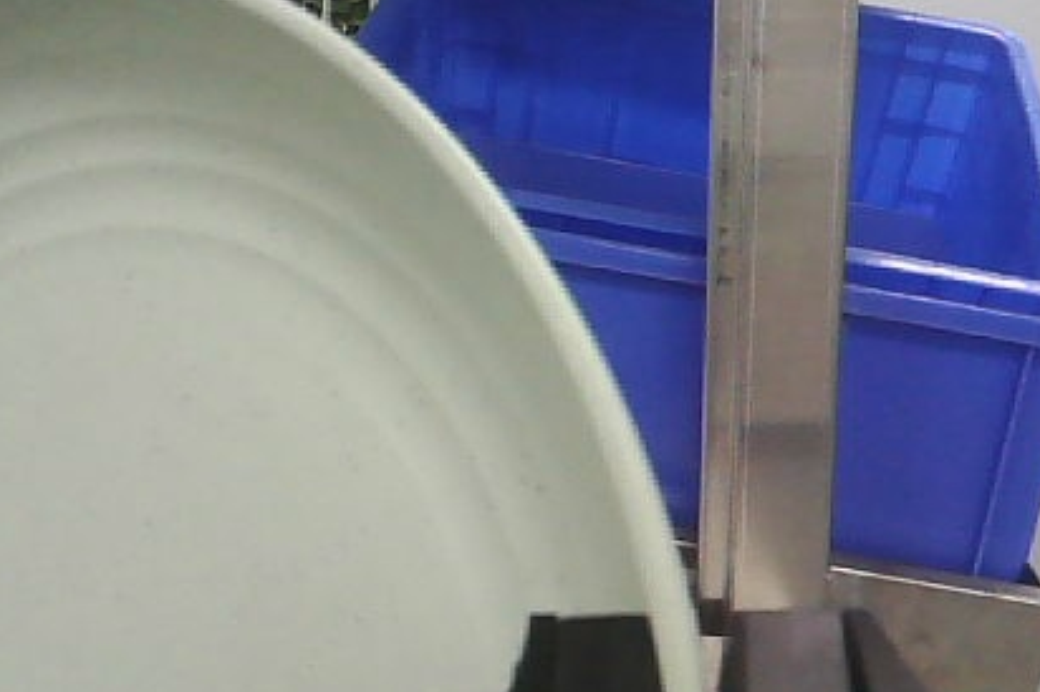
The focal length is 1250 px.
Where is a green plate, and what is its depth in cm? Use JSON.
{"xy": [225, 556], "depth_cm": 15.7}
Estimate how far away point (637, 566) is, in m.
0.12
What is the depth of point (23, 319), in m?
0.17
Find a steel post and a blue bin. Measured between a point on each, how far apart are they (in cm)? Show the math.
Steel post: at (778, 175), depth ≈ 59.2 cm
Blue bin: at (904, 279), depth ≈ 67.1 cm
Offset in the image plane ≈ 8.5 cm
Depth offset = 67.1 - 59.2 = 7.9 cm
Total distance = √(offset in the image plane² + depth offset²) = √(8.5² + 7.9²) = 11.6 cm
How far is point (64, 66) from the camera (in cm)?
15.8
